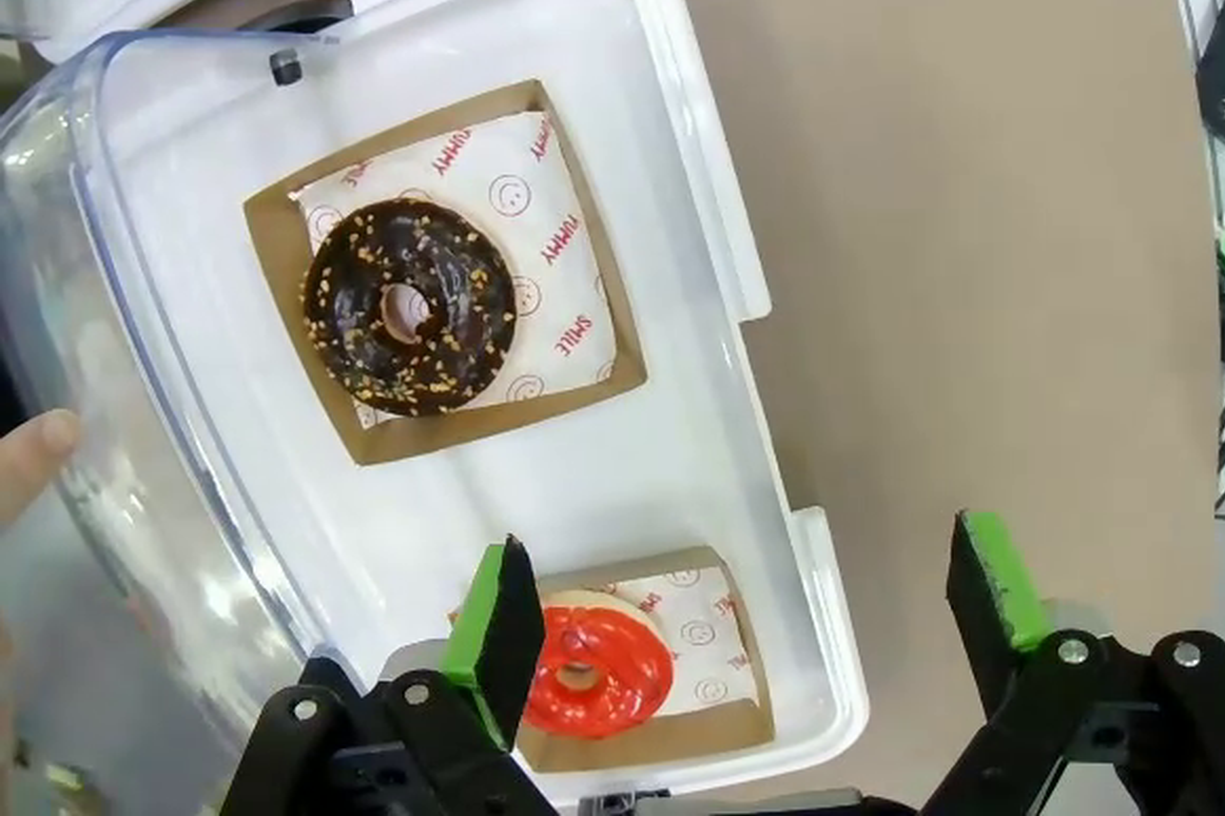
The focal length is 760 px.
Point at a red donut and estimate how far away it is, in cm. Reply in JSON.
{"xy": [606, 667], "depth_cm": 35.6}
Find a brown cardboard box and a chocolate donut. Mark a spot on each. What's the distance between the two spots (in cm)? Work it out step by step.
Brown cardboard box: at (275, 216), depth ≈ 29.9 cm
Chocolate donut: at (414, 245), depth ≈ 29.7 cm
Gap across the image ≈ 6.9 cm
Depth gap = 29.9 − 29.7 = 0.2 cm
Straight-line distance = √(gap across the image² + depth gap²) = √(6.9² + 0.2²) = 6.9 cm
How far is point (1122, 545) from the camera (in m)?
0.383
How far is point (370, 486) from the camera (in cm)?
35.9
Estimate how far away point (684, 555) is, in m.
0.363
